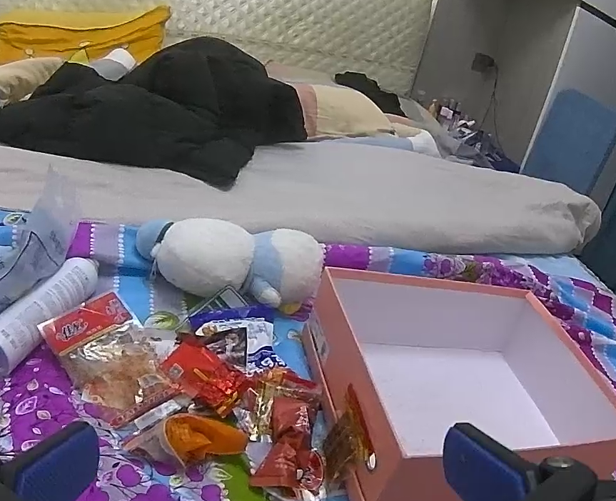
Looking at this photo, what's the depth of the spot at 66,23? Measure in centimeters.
164.3
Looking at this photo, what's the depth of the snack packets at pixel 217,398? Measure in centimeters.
56.0
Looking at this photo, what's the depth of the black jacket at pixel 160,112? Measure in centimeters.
97.5
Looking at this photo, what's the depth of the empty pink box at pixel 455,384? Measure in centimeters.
72.8
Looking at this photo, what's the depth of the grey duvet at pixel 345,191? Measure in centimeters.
107.4
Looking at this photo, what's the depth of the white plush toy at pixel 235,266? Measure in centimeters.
70.9
